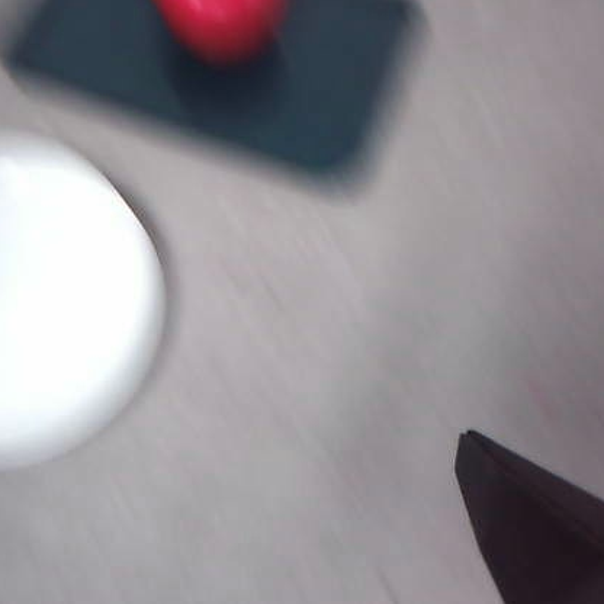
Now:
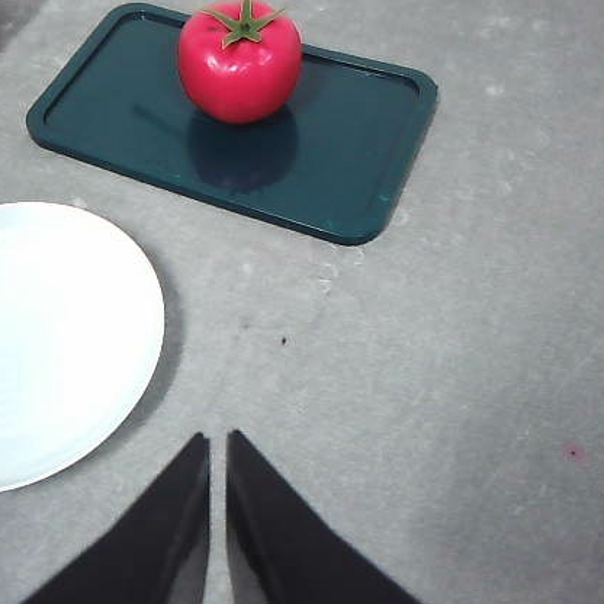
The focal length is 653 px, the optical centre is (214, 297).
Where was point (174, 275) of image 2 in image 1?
[163, 225]
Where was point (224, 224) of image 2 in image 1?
[210, 167]
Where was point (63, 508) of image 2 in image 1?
[72, 458]
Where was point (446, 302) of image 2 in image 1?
[431, 243]
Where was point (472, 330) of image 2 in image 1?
[455, 270]
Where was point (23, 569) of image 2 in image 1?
[40, 515]
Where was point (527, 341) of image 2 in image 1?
[508, 280]
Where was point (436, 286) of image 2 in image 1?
[421, 227]
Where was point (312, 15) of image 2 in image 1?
out of view
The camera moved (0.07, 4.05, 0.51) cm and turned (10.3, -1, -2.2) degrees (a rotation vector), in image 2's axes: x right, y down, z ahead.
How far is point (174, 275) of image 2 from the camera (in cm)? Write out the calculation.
Same point in image 1: (163, 225)
Lens distortion: small
With the camera's turn undone = (163, 225) rotated by (-10.3, 1, 2.2) degrees = (175, 341)
Disparity in y = 341 - 275 = 66 px
Pixels from centre = 341 - 297 = 44 px
Depth = (focal length × move down - pixels from centre × move ahead) / disparity = (653 × 4.05 - 44 × 0.51) / 66 = (2644.65 - 22.44) / 66 = 2622.21 / 66 = 39.7 cm
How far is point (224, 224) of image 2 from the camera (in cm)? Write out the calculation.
Same point in image 1: (210, 167)
Lens distortion: small
With the camera's turn undone = (210, 167) rotated by (-10.3, 1, 2.2) degrees = (224, 286)
Disparity in y = 286 - 224 = 62 px
Pixels from centre = 286 - 297 = -11 px
Depth = (focal length × move down - pixels from centre × move ahead) / disparity = (653 × 4.05 - (-11) × 0.51) / 62 = (2644.65 - (-5.61)) / 62 = 2650.26 / 62 = 42.7 cm
